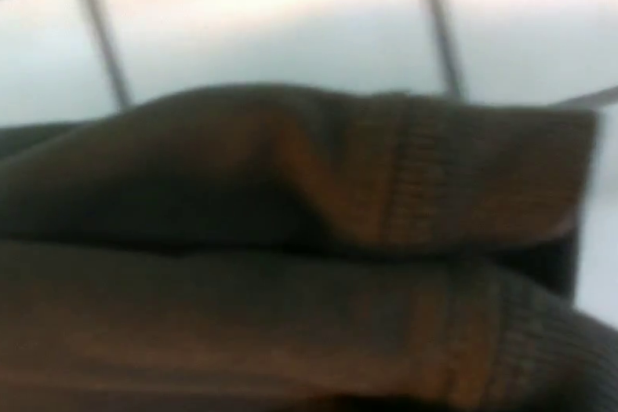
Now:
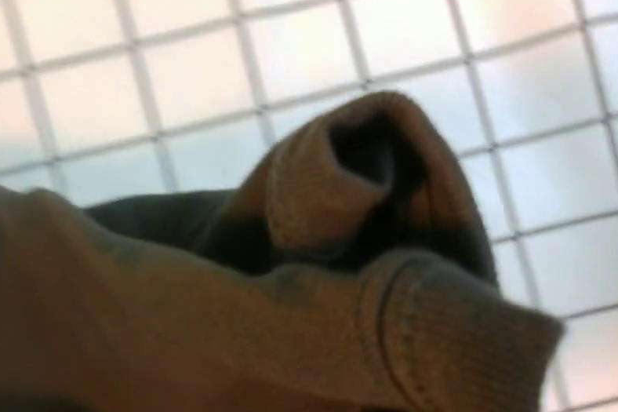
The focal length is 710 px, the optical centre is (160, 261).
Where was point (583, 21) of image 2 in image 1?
out of view
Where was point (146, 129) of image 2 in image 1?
out of view
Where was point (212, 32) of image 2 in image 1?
out of view
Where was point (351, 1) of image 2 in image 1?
out of view
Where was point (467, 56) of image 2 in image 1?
out of view
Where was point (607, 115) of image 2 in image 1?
out of view
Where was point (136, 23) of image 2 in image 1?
out of view
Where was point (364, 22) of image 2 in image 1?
out of view
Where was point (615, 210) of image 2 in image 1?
out of view
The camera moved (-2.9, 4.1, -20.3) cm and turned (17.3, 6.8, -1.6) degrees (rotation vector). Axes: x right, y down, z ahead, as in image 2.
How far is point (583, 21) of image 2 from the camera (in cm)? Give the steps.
In image 1: out of view, so can't triangulate
Depth by eye ~ 29.3 cm
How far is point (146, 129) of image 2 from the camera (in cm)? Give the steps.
In image 1: out of view, so can't triangulate
Depth by eye ~ 29.7 cm
